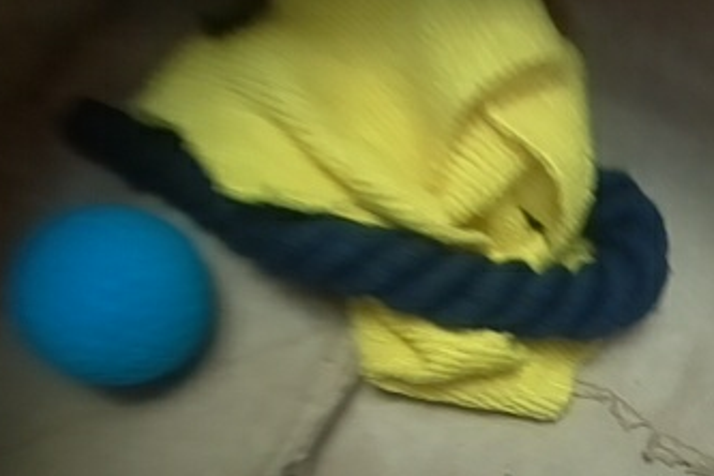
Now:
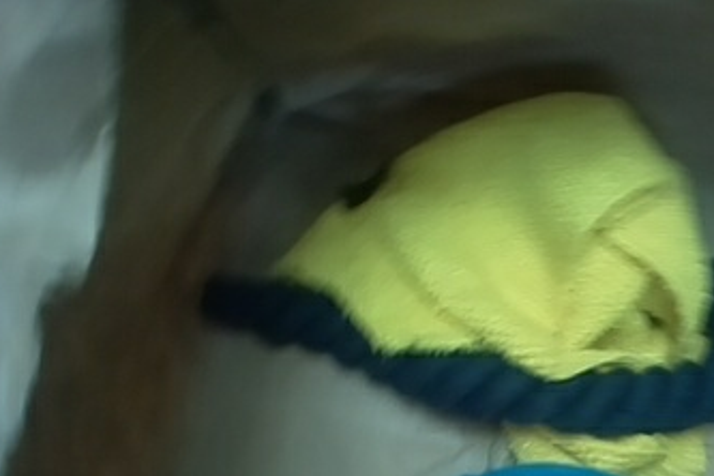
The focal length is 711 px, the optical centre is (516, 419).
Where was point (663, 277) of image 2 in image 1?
[542, 166]
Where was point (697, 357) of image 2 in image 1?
[572, 264]
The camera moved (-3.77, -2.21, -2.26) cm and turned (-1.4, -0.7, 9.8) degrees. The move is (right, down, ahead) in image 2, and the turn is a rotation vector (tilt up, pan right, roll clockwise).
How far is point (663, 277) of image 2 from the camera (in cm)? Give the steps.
Match in image 1: (542, 166)
Lens distortion: small
Without the rotation = (542, 166) rotated by (1.4, 0.7, -9.8) degrees = (506, 145)
Parallax in x = 506 − 663 = -157 px
Pixels from centre = 506 − 516 = -10 px
Depth = (focal length × move right − pixels from centre × move ahead) ÷ parallax = (711 × (-3.77) − (-10) × (-2.26)) ÷ (-157) = (-2680.47 − 22.6) ÷ (-157) = -2703.07 ÷ (-157) = 17.2 cm
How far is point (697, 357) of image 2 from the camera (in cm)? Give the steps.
Match in image 1: (572, 264)
Lens distortion: small
Without the rotation = (572, 264) rotated by (1.4, 0.7, -9.8) degrees = (552, 238)
Parallax in x = 552 − 697 = -145 px
Pixels from centre = 552 − 516 = 36 px
Depth = (focal length × move right − pixels from centre × move ahead) ÷ parallax = (711 × (-3.77) − 36 × (-2.26)) ÷ (-145) = (-2680.47 − (-81.36)) ÷ (-145) = -2599.11 ÷ (-145) = 17.9 cm
